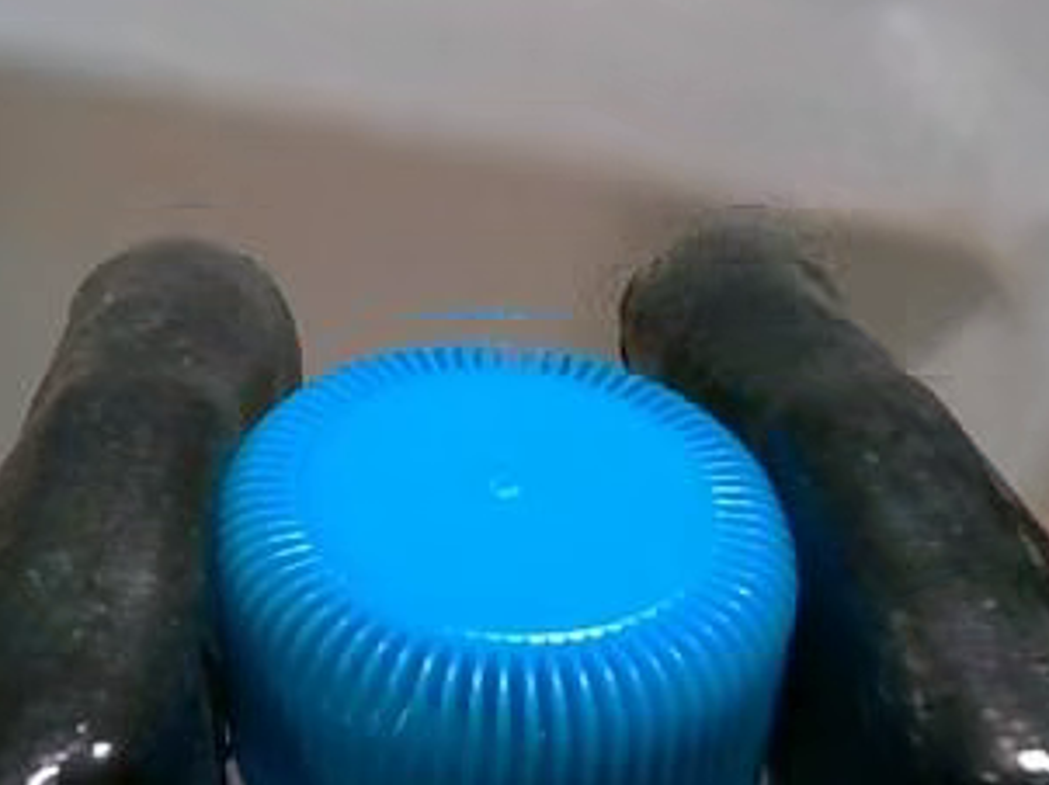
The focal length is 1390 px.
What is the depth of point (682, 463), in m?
0.071
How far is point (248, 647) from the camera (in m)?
0.064
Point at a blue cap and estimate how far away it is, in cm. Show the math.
Position in the image: (508, 585)
Edges: (219, 615), (780, 668)
Size in the image = sqrt((780 - 219)^2 + (668 - 615)^2) = 563 px
True size: about 2.6 cm
Depth = focal length * true size / size in the image = 1390 * 2.6 / 563 = 6.4 cm
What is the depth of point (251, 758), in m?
0.066
